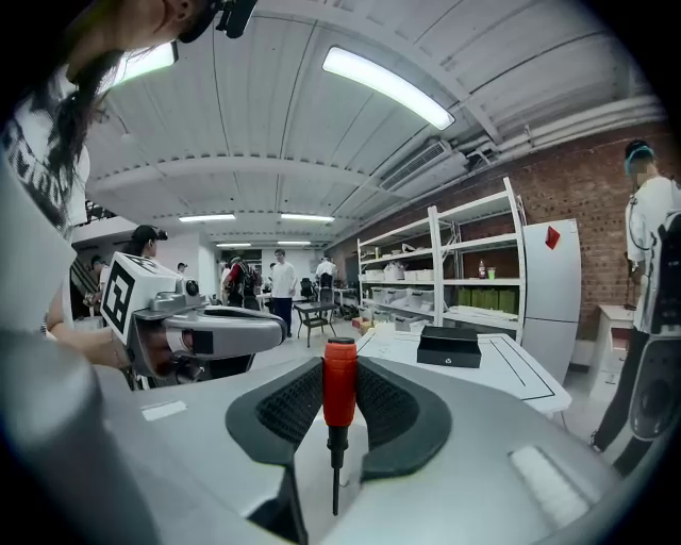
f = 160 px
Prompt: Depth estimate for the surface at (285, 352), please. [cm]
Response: 224cm

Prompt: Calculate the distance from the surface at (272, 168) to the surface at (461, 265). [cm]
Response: 310cm

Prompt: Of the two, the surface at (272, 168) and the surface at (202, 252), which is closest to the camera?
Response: the surface at (272, 168)

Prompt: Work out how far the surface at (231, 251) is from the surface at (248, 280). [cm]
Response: 358cm

